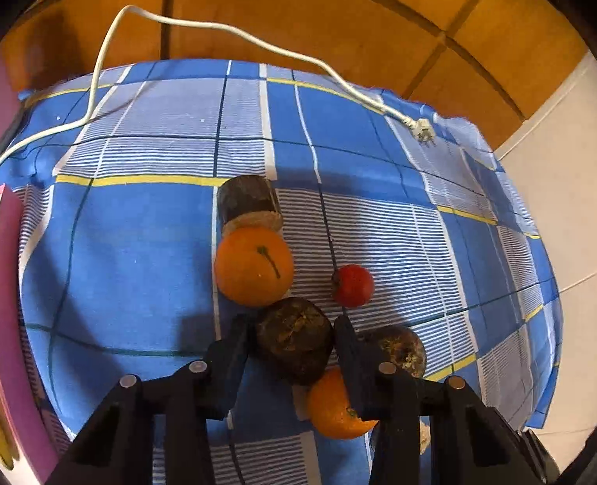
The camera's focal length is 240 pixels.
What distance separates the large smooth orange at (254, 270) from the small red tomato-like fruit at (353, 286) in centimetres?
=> The straight-line distance between the large smooth orange at (254, 270) and the small red tomato-like fruit at (353, 286) is 5.8 cm.
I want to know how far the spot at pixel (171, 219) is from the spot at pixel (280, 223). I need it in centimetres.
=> The real-world distance between the spot at pixel (171, 219) and the spot at pixel (280, 223) is approximately 6.8 cm.
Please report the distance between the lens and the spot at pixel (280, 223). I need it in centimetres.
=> From the viewpoint of this photo, the spot at pixel (280, 223) is 12.6 cm away.
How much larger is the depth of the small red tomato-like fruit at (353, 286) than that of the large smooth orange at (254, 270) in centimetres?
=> Seen from the camera, the small red tomato-like fruit at (353, 286) lies further off than the large smooth orange at (254, 270) by about 2.6 cm.
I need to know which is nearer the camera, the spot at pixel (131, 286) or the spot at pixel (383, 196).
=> Checking the spot at pixel (131, 286) against the spot at pixel (383, 196), the one with less depth is the spot at pixel (131, 286).
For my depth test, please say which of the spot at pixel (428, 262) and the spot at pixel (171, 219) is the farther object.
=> Between the spot at pixel (428, 262) and the spot at pixel (171, 219), the greater distance from the camera belongs to the spot at pixel (428, 262).
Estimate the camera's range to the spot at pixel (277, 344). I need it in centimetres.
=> Judging by eye, the spot at pixel (277, 344) is 9.4 cm from the camera.
